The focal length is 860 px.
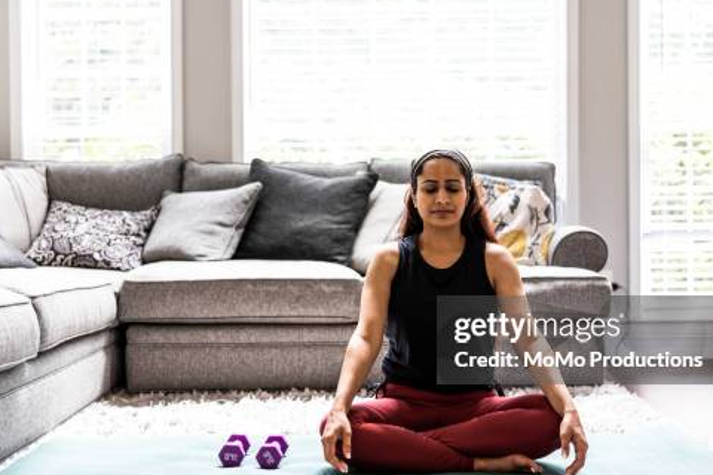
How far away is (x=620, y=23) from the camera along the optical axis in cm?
447

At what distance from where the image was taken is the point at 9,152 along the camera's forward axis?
4556 mm

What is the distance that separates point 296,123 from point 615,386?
2218 millimetres

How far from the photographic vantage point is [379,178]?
13.4 feet

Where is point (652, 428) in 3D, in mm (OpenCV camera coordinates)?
(855, 551, 2481)

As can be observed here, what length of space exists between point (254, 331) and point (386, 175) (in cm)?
126

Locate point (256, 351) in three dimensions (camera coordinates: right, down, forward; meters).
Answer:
(-0.37, 0.42, 3.15)

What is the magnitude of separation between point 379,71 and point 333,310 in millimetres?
1851

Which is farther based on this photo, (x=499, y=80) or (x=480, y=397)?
(x=499, y=80)

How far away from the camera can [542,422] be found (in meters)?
1.96

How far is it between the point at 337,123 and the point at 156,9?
3.73ft

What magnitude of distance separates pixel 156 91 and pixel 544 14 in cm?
209

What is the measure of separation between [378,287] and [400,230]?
208 mm

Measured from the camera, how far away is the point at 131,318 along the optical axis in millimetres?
3125

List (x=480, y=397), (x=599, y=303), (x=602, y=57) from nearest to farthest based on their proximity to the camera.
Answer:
1. (x=480, y=397)
2. (x=599, y=303)
3. (x=602, y=57)

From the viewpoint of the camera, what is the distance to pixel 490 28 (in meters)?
4.53

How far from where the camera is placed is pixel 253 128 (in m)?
4.59

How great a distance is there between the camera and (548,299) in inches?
123

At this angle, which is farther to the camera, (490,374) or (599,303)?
(599,303)

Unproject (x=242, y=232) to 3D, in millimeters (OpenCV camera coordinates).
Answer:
(-506, -23, 3825)

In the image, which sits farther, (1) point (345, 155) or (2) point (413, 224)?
(1) point (345, 155)

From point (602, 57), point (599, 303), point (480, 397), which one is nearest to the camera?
point (480, 397)

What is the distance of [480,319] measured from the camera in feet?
7.00
